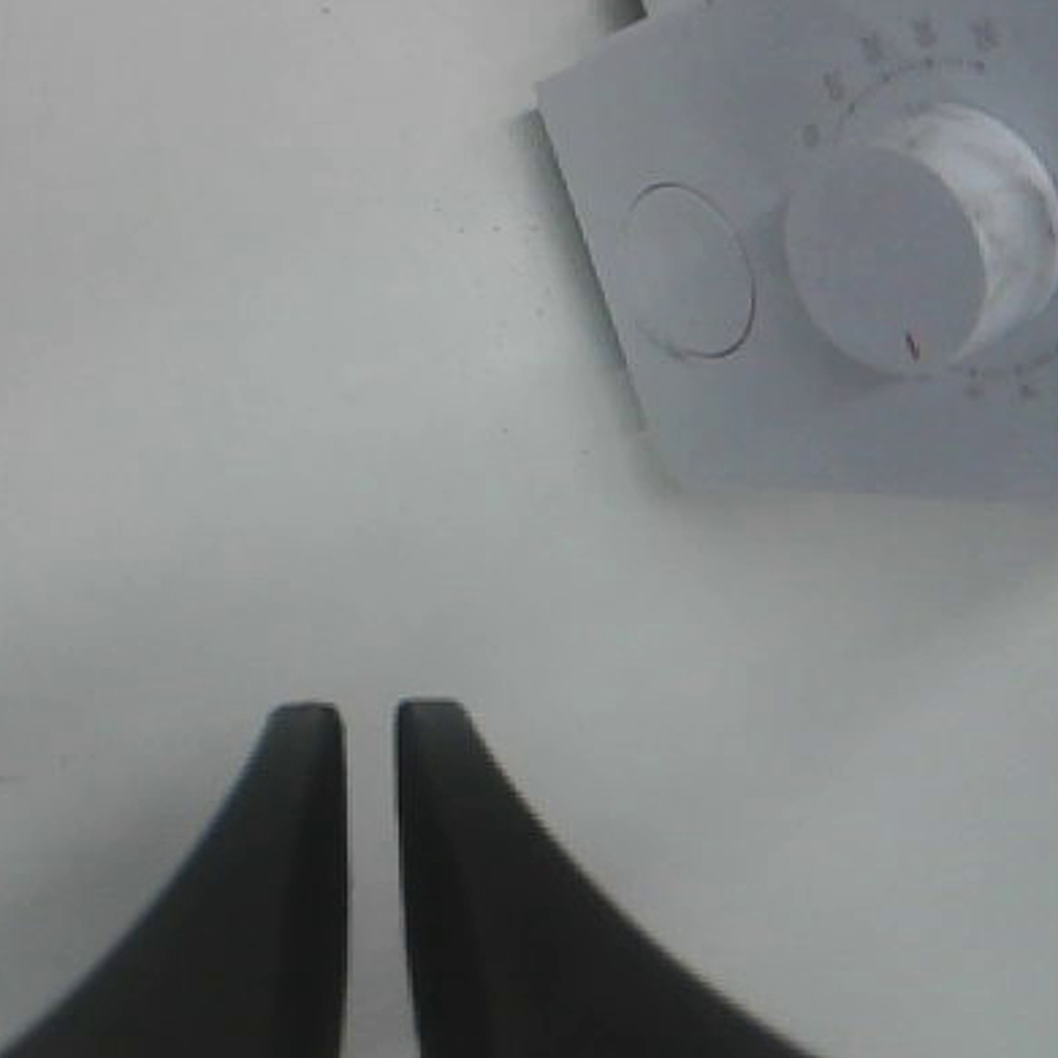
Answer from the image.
Before I do anything, I need to know how wide the round button at (926,242) is. Use centimetres. Round it.
about 4 cm

How far does the round button at (926,242) lie from the point of view of this shot? Use centimetres. Round it.
about 19 cm

